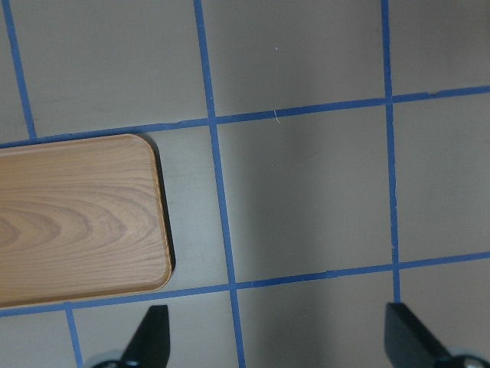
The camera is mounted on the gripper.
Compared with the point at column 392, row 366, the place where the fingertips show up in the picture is higher.
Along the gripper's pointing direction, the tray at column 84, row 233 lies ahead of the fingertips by 13.2 in.
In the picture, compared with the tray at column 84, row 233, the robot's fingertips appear lower.
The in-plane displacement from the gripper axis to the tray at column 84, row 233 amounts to 9.5 in left and 1.8 in down.
